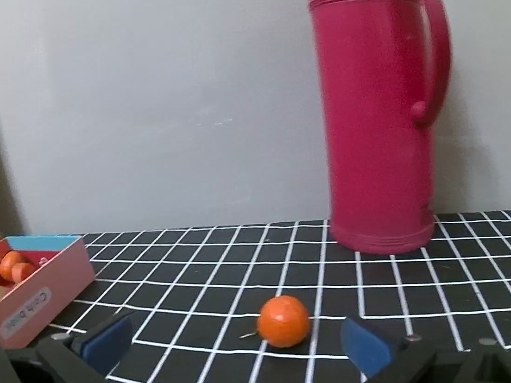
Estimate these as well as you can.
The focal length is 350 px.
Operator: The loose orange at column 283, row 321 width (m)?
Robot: 0.040
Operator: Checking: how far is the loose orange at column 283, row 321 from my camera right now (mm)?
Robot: 243
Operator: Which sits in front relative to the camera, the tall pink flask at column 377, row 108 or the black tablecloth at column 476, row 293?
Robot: black tablecloth
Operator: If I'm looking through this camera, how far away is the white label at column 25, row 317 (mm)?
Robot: 287
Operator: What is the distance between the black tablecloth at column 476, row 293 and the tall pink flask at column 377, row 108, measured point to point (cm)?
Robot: 20.1
